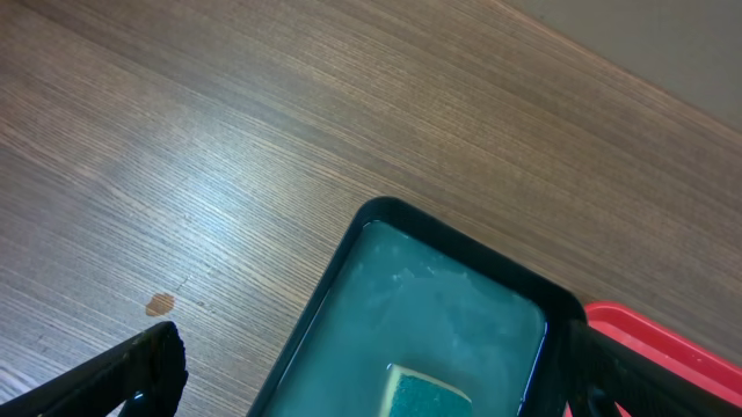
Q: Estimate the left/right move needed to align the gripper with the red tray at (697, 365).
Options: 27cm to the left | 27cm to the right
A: 27cm to the right
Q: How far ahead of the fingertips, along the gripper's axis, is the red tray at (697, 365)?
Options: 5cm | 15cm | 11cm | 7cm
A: 15cm
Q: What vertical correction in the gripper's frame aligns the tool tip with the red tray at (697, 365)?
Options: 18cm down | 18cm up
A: 18cm down
